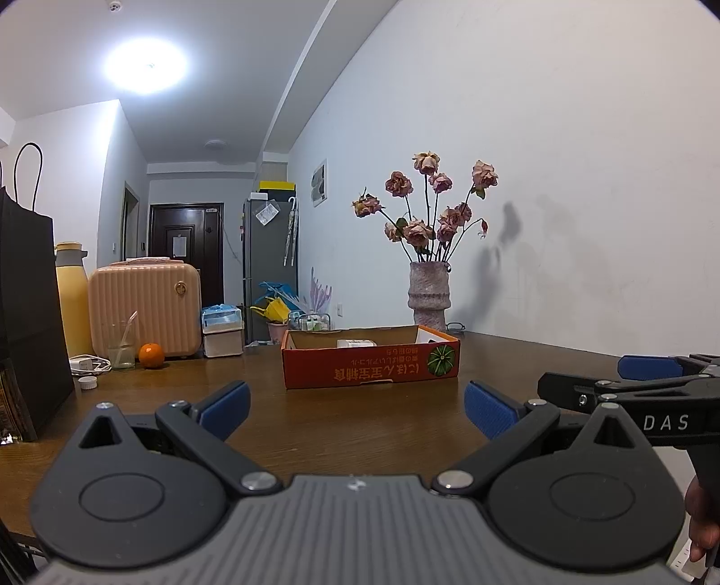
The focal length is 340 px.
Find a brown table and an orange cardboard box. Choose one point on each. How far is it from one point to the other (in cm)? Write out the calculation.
Brown table: pixel (360, 423), depth ≈ 42.2 cm
Orange cardboard box: pixel (374, 366), depth ≈ 57.5 cm
Difference across the image ≈ 5.2 cm
Depth difference = 57.5 − 42.2 = 15.3 cm
Distance = √(difference across the image² + depth difference²) = √(5.2² + 15.3²) = 16.2 cm
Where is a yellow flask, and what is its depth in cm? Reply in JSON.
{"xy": [72, 301], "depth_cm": 59.8}
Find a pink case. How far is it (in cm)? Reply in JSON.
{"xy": [144, 308], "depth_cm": 68.6}
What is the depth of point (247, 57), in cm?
205.3
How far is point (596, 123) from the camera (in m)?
0.612
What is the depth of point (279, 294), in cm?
297.1
